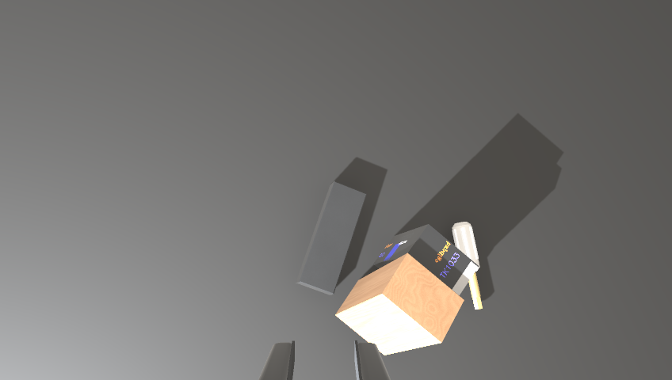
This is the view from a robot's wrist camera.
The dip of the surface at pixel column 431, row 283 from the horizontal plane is 13°.
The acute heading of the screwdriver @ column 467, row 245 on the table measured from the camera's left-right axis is 80°.
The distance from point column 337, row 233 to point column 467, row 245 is 114 millimetres.
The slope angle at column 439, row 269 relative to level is 0°.
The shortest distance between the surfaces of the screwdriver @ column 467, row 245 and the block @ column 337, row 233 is 83 millimetres.
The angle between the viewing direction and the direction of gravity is 17°.
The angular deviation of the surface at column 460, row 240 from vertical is 39°.
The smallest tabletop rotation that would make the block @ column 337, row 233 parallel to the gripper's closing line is 71°.
